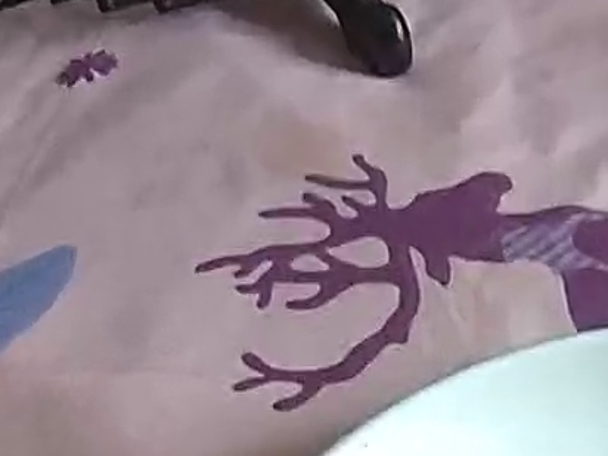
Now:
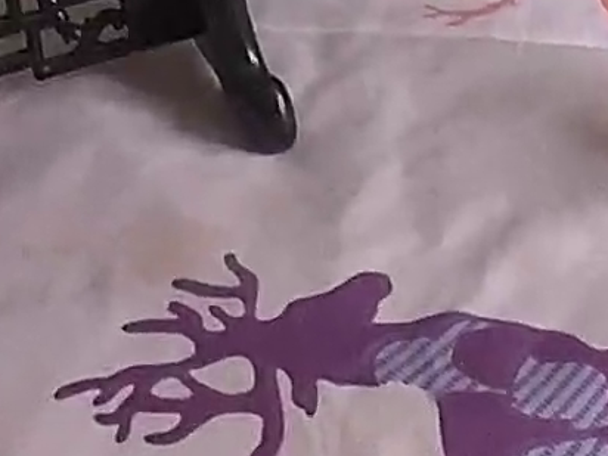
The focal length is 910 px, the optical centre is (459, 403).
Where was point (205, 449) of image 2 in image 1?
[345, 313]
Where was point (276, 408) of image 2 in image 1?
[412, 279]
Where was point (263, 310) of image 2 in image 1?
[393, 200]
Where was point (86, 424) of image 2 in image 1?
[227, 293]
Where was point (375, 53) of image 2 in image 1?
out of view
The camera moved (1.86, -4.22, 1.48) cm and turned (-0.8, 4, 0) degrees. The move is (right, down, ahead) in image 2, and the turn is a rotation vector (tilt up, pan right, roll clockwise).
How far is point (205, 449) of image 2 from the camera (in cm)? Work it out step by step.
In image 1: (345, 313)
Lens distortion: too large to triangulate
Estimated depth ~ 24.1 cm
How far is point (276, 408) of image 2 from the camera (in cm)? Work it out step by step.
In image 1: (412, 279)
Lens distortion: small
Corrected for the turn = (412, 279) rotated by (0.8, -4, 0) degrees = (348, 265)
Parallax in y = 265 - 408 = -143 px
Pixels from centre = 265 - 403 = -138 px
Depth = (focal length * move down - pixels from centre * move ahead) / parallax = (910 * (-4.22) - (-138) * 1.48) / (-143) = (-3840.2 - (-204.24)) / (-143) = -3635.96 / (-143) = 25.4 cm
